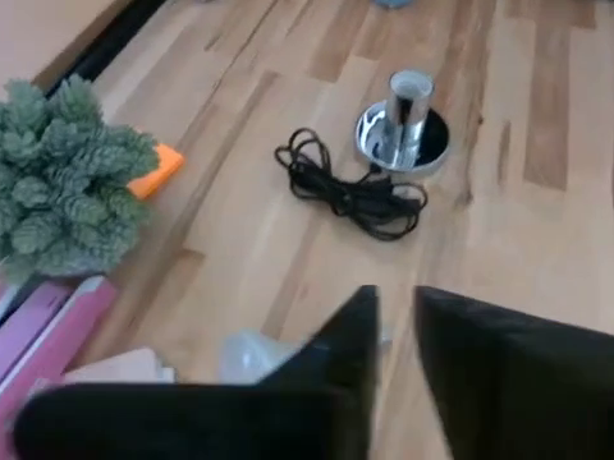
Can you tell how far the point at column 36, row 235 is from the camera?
27 centimetres
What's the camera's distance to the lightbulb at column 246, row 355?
32 centimetres
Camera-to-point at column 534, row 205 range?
37 centimetres
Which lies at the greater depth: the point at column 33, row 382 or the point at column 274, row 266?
The point at column 274, row 266
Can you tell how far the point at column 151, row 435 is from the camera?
4 centimetres
